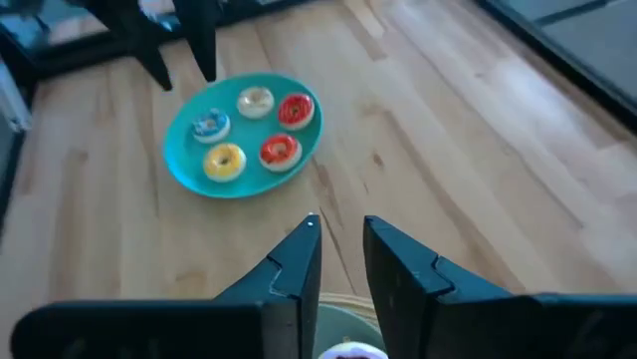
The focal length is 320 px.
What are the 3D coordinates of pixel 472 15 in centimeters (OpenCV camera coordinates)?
(25.0, -26.1, 51.6)

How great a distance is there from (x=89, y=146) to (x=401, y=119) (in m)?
0.425

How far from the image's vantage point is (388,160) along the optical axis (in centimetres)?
38.1

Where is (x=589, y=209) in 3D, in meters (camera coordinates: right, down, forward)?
(0.277, 0.032, 0.325)

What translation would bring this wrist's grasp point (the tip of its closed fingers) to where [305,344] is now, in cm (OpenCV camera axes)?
(-1.3, 1.5, -4.3)

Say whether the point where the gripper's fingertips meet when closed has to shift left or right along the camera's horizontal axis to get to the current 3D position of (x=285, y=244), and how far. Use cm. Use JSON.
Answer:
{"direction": "left", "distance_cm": 1.9}

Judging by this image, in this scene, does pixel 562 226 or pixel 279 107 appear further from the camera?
pixel 279 107

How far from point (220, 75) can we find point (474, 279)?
0.504 m

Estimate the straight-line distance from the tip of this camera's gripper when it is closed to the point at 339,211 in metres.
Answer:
0.243

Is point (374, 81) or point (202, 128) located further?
point (374, 81)

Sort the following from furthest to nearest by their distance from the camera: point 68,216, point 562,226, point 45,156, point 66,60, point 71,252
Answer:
point 66,60
point 45,156
point 68,216
point 71,252
point 562,226

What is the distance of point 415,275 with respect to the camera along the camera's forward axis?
6.7 cm

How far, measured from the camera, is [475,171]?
0.362 m

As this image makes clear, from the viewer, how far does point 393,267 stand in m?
0.080

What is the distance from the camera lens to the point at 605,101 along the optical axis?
15.18 inches

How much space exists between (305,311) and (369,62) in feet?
1.537

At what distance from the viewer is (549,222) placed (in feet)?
1.055

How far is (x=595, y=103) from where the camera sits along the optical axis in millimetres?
395

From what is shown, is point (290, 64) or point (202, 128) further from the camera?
point (290, 64)

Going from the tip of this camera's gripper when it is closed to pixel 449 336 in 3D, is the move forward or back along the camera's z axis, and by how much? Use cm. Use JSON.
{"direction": "back", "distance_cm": 5.4}

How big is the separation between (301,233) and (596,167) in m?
0.404

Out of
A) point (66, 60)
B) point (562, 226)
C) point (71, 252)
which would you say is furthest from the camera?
point (66, 60)

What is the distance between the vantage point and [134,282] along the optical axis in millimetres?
330

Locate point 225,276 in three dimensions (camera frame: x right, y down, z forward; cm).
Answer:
(-9.1, 9.8, 32.4)

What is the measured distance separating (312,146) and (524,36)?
0.363m

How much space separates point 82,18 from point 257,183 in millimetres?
547

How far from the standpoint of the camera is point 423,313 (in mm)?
64
